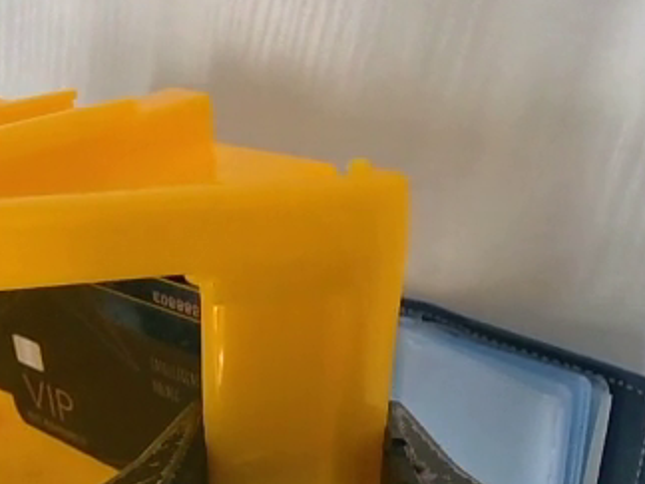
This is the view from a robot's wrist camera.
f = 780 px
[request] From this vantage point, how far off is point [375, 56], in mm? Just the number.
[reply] 223
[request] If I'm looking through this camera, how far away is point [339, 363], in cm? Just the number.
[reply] 11.6
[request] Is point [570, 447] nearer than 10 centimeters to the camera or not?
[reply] no
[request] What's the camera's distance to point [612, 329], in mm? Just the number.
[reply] 207
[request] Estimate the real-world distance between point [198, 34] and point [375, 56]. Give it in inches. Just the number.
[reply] 2.4
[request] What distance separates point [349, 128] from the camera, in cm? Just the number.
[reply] 23.1
